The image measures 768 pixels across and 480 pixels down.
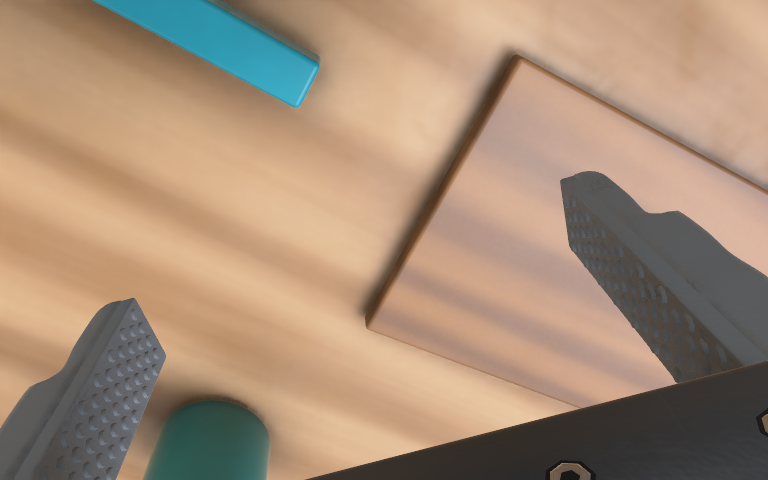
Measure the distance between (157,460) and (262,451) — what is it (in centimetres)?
4.6

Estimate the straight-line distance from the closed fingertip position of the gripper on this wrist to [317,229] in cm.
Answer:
9.9

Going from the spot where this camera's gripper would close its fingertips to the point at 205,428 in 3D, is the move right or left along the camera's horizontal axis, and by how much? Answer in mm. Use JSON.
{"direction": "left", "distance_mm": 72}

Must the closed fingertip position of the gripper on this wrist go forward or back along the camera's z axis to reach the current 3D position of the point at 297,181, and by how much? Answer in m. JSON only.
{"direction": "forward", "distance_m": 0.086}

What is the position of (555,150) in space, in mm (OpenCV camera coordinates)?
(67, -35, 230)

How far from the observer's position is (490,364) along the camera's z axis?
0.27m

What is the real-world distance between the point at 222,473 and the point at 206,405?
0.04 m

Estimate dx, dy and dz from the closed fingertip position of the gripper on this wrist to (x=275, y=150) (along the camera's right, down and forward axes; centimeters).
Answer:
(-3.5, -4.3, 7.9)

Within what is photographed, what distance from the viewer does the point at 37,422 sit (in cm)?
11.1

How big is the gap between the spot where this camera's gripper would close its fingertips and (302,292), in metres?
0.11

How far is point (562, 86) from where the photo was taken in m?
0.22

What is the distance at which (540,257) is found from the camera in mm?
251

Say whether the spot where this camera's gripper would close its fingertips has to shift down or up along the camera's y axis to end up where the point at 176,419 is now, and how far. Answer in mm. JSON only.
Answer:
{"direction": "down", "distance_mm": 75}

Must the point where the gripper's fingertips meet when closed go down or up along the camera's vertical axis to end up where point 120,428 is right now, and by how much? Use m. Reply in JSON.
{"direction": "down", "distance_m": 0.033}

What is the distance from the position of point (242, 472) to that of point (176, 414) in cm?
4.8

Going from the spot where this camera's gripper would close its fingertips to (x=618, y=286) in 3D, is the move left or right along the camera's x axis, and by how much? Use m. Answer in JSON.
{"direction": "right", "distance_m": 0.056}

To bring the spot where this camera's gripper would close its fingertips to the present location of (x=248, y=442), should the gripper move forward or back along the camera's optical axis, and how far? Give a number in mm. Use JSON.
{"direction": "forward", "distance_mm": 115}

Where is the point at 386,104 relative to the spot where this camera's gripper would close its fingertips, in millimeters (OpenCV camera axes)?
(9, -60, 75)

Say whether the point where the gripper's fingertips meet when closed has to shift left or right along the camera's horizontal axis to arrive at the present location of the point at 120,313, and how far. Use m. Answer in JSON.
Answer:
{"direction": "left", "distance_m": 0.057}

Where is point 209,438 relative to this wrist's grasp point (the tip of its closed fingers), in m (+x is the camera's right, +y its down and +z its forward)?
(-0.068, 0.079, 0.105)
